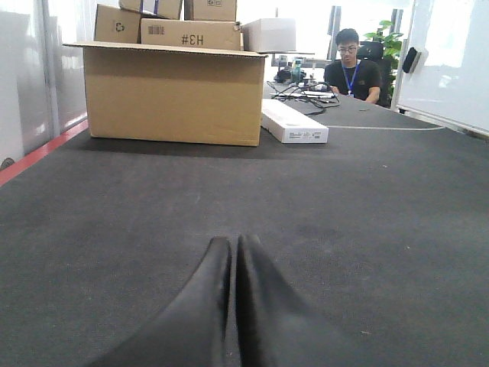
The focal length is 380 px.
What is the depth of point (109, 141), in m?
0.998
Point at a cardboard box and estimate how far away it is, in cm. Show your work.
Pixel: (150, 92)
Edges: (85, 88), (261, 98)
Size in the image = √((261 − 85)² + (98 − 88)²) = 176 px
Actual size ≈ 44.8 cm
Distance = focal length × actual size ÷ size in the image = 380 × 44.8 ÷ 176 = 96.7 cm
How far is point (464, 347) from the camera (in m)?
0.357
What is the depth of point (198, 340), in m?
0.064
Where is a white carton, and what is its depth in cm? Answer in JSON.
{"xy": [289, 125], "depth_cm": 109.8}
